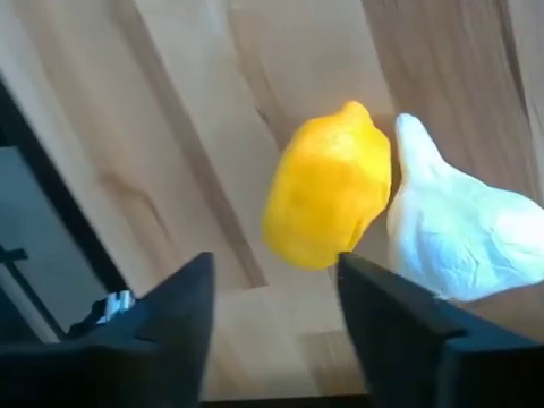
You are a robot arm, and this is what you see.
the yellow lemon at column 329, row 187 distance from fingertips	34 millimetres
offset to the white garlic bulb at column 468, row 228, gripper frame	right: 56 millimetres; up: 10 millimetres; forward: 6 millimetres
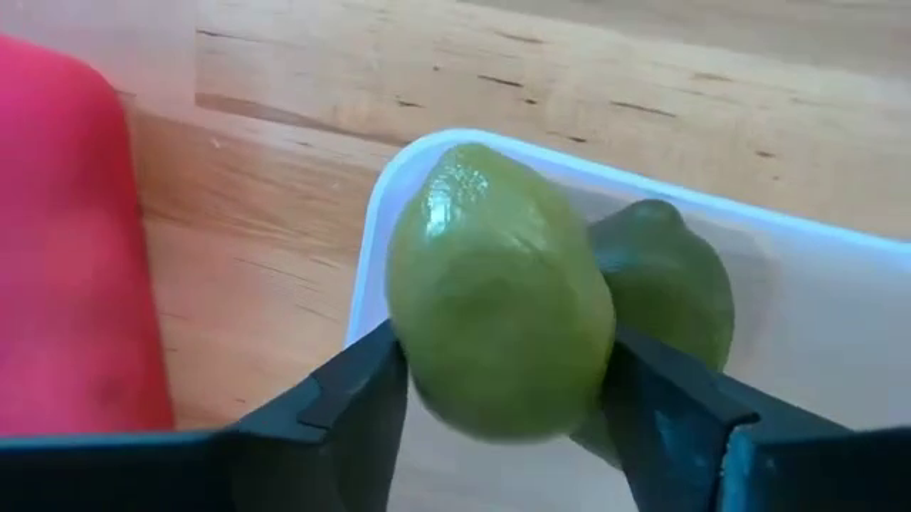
the translucent white plastic bin at column 840, row 336 distance from fingertips	123 millimetres
